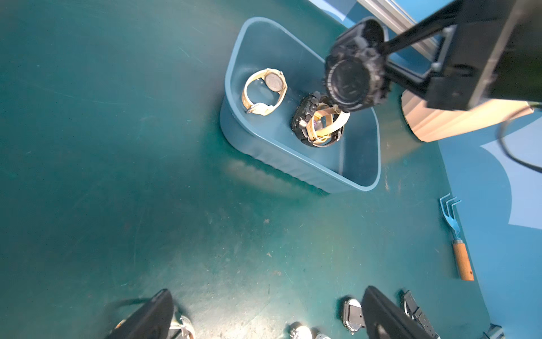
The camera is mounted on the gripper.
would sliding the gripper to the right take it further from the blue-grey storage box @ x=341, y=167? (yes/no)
no
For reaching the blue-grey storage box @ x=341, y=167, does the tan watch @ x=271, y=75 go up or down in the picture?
down
